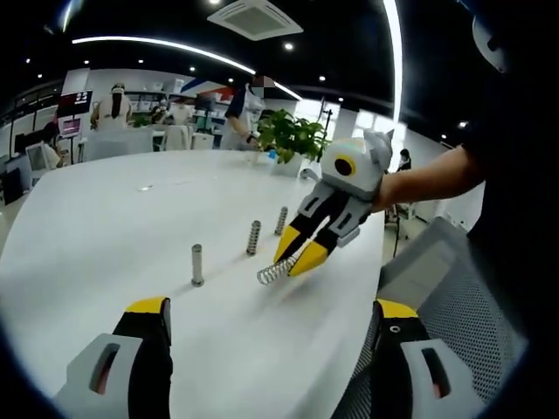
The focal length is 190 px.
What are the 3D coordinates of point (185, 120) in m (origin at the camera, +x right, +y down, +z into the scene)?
(-2.260, -2.380, 3.745)

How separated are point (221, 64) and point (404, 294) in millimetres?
5776

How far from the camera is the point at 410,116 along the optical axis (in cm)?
324.1

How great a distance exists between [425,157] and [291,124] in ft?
15.676

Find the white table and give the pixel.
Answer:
(96, 227)

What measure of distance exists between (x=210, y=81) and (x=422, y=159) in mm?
6173

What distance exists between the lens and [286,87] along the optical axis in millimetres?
4410

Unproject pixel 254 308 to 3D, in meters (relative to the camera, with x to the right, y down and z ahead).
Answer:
(-0.026, 0.109, 0.198)

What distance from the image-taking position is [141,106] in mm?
2904

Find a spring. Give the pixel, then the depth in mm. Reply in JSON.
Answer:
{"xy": [272, 273], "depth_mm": 186}

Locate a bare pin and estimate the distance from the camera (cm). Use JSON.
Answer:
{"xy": [196, 264], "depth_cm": 19.2}

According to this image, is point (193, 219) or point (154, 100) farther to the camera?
point (154, 100)

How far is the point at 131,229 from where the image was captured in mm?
256

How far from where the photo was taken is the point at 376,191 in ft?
0.692

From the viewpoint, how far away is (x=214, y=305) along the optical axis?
18.7 cm

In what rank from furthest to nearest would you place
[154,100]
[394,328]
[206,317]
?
[154,100] > [206,317] > [394,328]

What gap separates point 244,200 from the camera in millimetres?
493

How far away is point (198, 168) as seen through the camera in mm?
700

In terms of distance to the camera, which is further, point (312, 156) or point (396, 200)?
point (312, 156)

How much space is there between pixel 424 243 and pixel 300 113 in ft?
18.474
